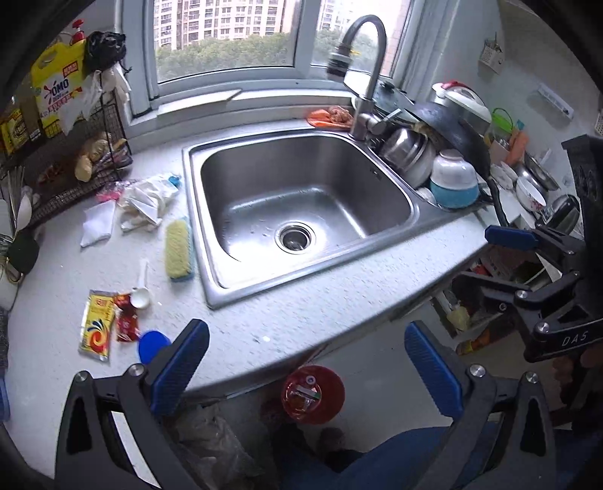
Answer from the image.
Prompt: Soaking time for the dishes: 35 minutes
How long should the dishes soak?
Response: The dishes should soak for 35 minutes.

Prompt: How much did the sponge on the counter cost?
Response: The photo can't show that.

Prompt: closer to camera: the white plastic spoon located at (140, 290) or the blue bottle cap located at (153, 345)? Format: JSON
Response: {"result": "blue bottle cap"}

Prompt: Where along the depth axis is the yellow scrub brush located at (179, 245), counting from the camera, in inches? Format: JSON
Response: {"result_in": 10.5}

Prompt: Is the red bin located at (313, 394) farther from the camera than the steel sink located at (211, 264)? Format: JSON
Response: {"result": true}

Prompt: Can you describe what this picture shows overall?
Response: This is a kitchen counter below a window, with an empty basin in the middle and bowls and pans piled to its right. Small packets, a sponge and a wire rack are on the left, and black and blue gripper parts show along the bottom and right edges. Tall buildings and trees are visible outside.

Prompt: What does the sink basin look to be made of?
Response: It looks like stainless steel.

